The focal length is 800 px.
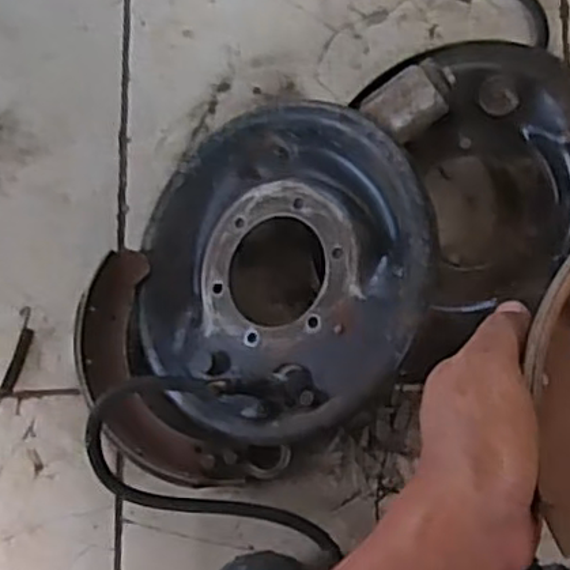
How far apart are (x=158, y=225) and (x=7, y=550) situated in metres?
0.313

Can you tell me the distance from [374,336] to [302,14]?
0.334 meters

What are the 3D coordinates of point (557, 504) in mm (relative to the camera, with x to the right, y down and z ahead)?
(105, 84, 292)

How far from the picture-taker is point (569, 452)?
304 mm

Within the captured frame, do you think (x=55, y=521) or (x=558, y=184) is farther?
(x=55, y=521)

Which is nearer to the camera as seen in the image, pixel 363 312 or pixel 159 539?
pixel 363 312

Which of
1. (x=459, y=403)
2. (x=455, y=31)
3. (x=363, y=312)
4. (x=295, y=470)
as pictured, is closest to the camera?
(x=459, y=403)

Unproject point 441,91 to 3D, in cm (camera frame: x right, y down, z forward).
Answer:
(12.3, -14.8, 63.9)

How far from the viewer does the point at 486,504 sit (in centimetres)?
28.1

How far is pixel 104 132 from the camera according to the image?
2.627 feet

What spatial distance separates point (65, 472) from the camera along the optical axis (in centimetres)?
72.7

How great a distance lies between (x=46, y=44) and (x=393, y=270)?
41.2 centimetres

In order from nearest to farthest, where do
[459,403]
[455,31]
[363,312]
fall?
[459,403] < [363,312] < [455,31]

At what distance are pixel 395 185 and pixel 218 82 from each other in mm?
239

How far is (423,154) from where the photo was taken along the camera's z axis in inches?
27.83

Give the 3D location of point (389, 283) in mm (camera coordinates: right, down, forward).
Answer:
(79, 0, 605)

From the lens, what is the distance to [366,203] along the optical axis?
0.647 m

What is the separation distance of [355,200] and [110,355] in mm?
251

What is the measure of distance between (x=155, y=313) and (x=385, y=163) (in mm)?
239

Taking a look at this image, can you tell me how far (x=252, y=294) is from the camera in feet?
2.382

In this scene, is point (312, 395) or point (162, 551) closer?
point (312, 395)

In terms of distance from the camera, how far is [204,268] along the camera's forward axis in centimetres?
70.6

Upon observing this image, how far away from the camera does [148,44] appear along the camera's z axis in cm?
80.8
